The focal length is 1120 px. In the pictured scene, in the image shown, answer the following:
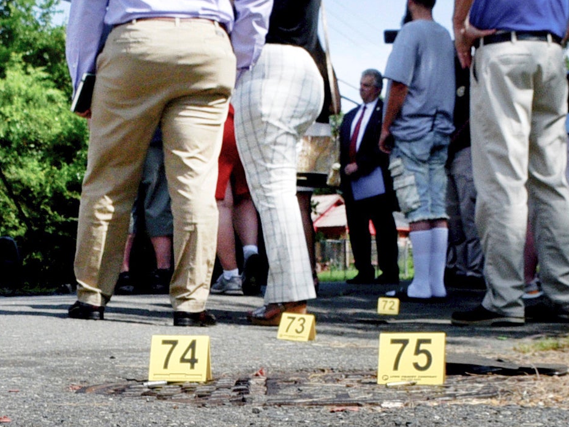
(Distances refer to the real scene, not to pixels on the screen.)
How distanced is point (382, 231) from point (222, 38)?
5354mm

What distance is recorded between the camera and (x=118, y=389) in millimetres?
3408

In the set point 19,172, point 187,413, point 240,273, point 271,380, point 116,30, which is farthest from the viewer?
point 19,172

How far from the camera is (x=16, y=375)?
143 inches

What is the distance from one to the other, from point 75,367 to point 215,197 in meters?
2.03

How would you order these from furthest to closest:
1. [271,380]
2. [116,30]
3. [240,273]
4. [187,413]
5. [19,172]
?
[19,172], [240,273], [116,30], [271,380], [187,413]

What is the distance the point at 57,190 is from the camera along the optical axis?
54.8 ft

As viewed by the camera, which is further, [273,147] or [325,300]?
[325,300]

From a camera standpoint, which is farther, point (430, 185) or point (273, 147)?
point (430, 185)

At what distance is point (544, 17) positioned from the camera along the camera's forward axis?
549cm

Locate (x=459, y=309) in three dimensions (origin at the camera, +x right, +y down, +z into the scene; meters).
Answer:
(0.90, 0.51, 6.01)

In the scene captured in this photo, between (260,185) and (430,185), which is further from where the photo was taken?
(430,185)

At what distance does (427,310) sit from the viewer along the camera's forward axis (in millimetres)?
6713

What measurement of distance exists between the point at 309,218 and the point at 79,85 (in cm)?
473

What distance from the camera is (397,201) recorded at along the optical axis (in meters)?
9.72

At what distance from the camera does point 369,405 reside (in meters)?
3.18

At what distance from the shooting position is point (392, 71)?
7.69 m

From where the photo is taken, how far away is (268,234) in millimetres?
5278

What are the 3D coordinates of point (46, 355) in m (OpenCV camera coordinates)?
(-0.91, 0.54, 4.19)

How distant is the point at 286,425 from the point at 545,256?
3146 mm

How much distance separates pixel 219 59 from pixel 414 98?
2986 millimetres

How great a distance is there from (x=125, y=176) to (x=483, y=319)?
1819 millimetres

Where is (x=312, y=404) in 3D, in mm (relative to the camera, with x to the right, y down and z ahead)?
(75, 537, 3181)
